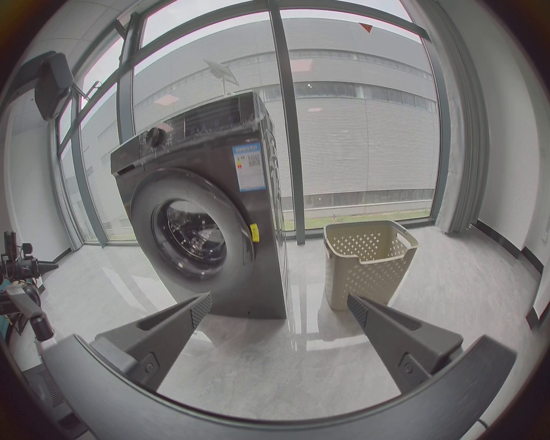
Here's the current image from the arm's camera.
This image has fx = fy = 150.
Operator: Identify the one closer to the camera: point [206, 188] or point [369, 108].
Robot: Point [206, 188].
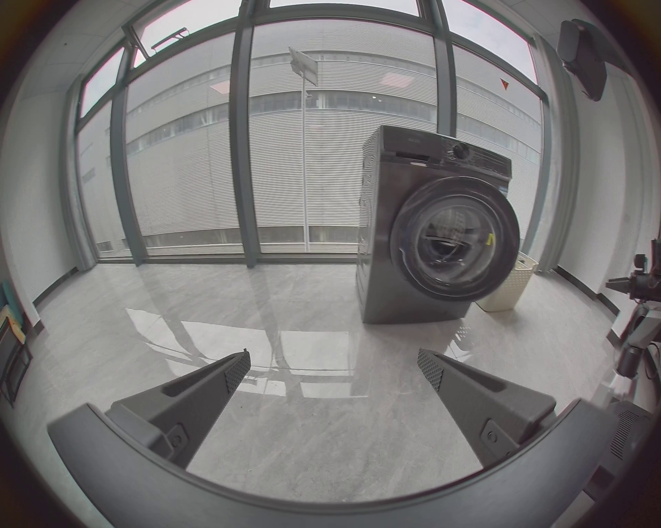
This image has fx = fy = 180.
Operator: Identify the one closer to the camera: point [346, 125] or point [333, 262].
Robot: Point [346, 125].
